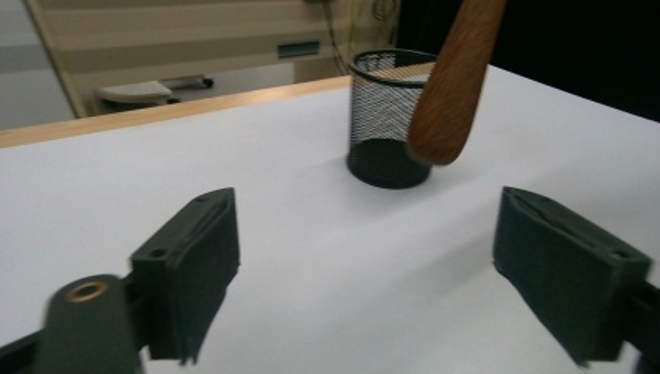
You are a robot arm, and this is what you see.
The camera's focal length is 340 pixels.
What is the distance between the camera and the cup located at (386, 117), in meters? about 0.264 m
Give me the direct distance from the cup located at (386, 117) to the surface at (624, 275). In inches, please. about 8.5 in
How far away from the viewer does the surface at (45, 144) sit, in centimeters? about 32.9 cm
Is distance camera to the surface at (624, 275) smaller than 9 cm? yes
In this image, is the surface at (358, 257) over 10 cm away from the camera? yes
